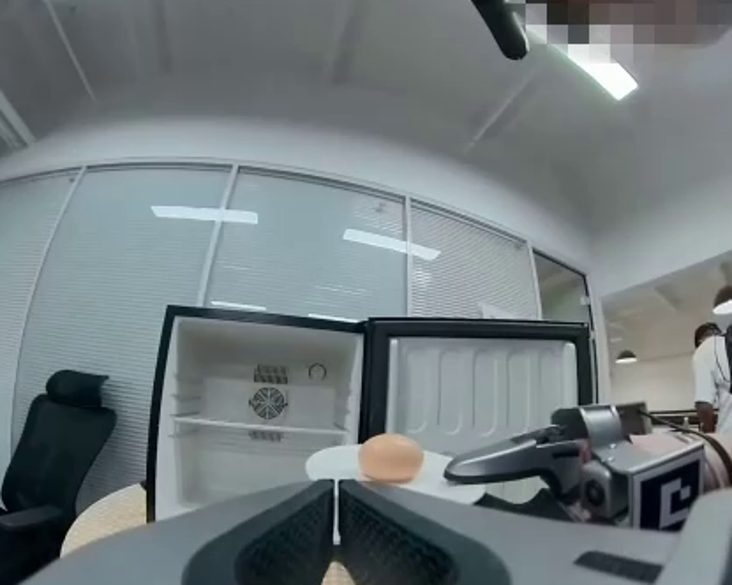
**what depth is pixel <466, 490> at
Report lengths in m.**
Relative to the camera, pixel <466, 490> sits at a depth of 0.17 metres.

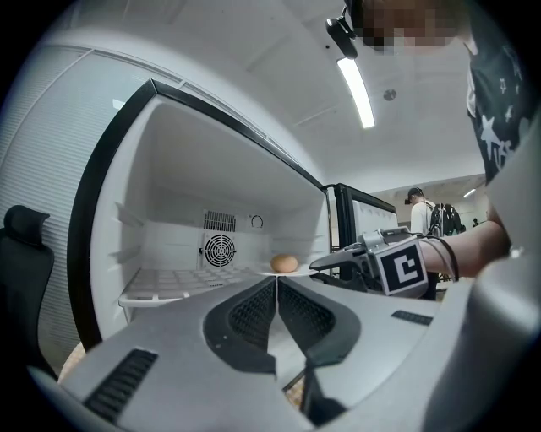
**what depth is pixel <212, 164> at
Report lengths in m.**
Relative to the camera, pixel <212, 164> sits at a depth of 0.18 metres.

